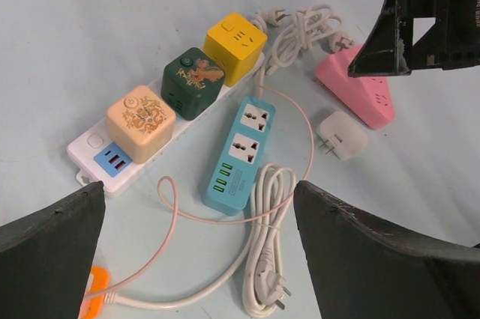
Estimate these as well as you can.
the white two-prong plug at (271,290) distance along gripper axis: 2 centimetres.
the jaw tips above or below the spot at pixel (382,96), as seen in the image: Below.
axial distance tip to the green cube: 21 centimetres.
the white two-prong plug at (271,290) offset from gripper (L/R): Right by 7 centimetres.
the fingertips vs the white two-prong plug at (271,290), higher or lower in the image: Higher.
